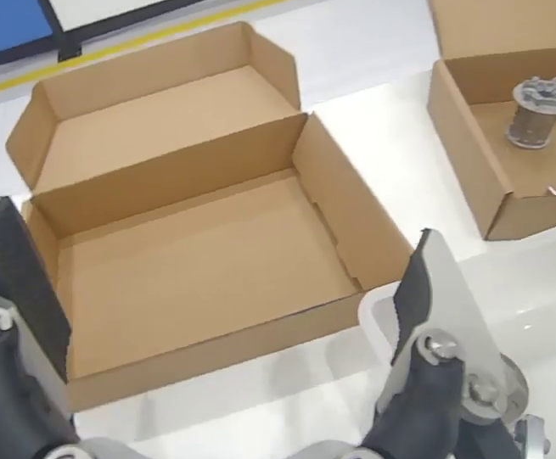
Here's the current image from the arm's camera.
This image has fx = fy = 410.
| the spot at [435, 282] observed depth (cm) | 10.7 |
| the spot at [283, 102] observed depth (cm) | 48.9 |
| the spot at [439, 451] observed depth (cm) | 7.4 |
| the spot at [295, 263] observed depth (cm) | 40.8 |
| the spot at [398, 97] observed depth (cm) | 55.2 |
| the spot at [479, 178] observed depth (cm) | 40.9 |
